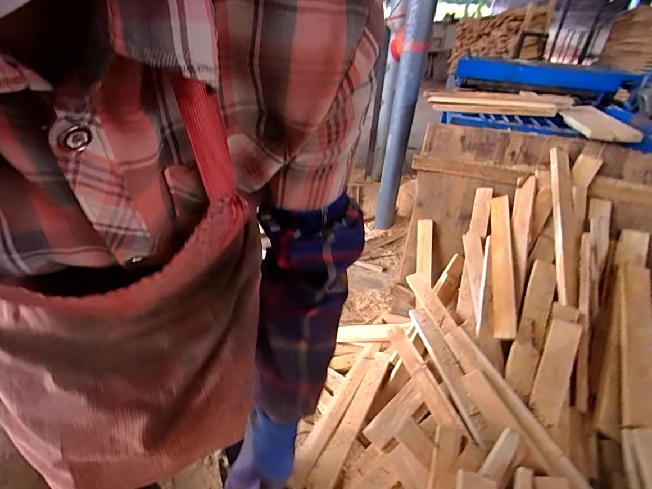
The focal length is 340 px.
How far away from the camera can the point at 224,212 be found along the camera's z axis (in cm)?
26.3

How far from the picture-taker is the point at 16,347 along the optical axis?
0.414 m

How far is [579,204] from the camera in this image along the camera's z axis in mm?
1144

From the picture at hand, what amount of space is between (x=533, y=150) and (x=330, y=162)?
120.9 centimetres

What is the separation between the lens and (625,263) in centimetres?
107.6

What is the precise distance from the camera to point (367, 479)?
2.808 ft

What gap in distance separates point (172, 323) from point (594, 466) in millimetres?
1039

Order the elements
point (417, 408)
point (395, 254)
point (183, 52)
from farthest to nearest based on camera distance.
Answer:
1. point (395, 254)
2. point (417, 408)
3. point (183, 52)

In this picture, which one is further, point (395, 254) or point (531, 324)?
point (395, 254)

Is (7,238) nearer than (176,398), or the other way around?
(7,238)

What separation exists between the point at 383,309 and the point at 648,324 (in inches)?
34.55

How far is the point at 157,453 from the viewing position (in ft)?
1.634

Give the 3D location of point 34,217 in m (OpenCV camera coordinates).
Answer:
(-0.176, -0.016, 0.203)

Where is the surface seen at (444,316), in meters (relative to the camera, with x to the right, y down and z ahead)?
(0.380, 0.229, 1.072)

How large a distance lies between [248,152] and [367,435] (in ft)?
2.972

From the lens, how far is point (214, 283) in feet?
1.700

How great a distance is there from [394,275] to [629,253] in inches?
37.89

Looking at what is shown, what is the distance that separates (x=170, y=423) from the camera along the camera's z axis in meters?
0.504

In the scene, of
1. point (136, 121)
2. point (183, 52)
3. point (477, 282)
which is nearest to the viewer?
point (183, 52)

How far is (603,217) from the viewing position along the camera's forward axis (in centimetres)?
114.9

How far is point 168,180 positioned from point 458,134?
1235mm

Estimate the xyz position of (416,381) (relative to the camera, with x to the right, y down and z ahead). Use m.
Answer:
(0.256, 0.388, 0.946)

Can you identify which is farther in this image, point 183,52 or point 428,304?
point 428,304
